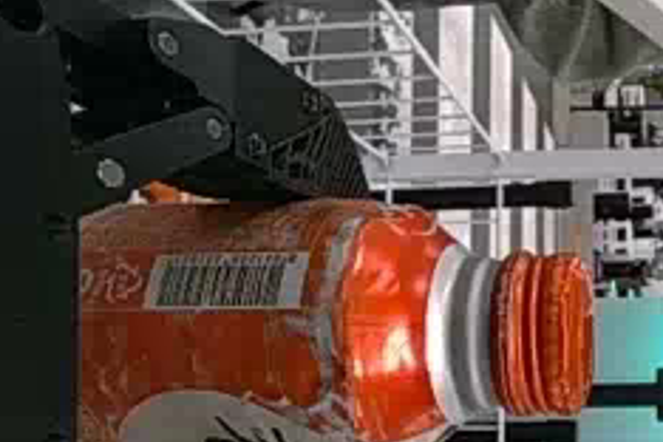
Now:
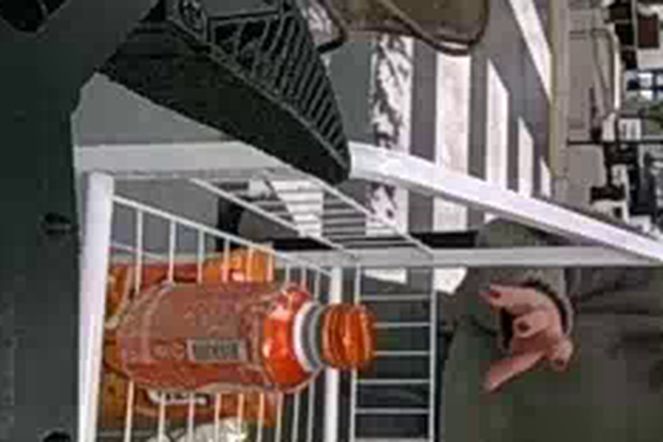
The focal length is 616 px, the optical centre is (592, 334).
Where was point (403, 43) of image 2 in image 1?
out of view
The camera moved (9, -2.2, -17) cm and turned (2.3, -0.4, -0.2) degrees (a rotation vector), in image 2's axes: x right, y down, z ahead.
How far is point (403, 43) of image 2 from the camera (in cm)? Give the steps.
Match in image 1: out of view, so can't triangulate
Estimated depth ~ 281.9 cm
